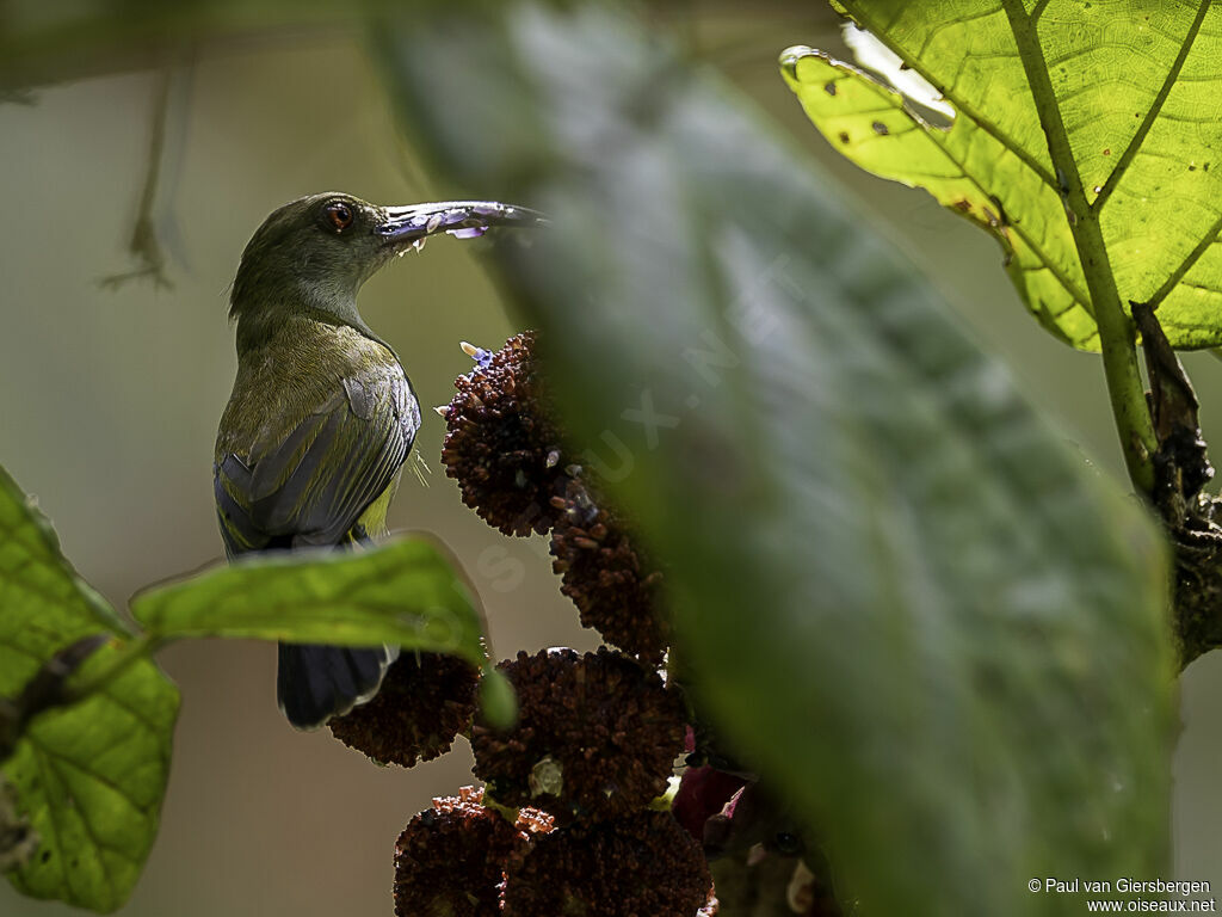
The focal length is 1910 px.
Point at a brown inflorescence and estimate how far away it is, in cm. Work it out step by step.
Position in the image: (581, 736)
Edges: (476, 756), (682, 714)
Size in the image = sqrt((682 - 476)^2 + (756 - 714)^2) = 210 px
Real size: about 3.9 cm
Distance = focal length * real size / size in the image = 1910 * 3.9 / 210 = 35.5 cm
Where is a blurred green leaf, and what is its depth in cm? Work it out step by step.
Position in the image: (326, 599)
Edges: (131, 602), (473, 599)
Size in the image = sqrt((473 - 131)^2 + (602 - 599)^2) = 342 px
Real size: about 5.1 cm
Distance = focal length * real size / size in the image = 1910 * 5.1 / 342 = 28.5 cm
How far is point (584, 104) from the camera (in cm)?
26.1
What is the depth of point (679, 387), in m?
0.253
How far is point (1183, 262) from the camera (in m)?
0.390
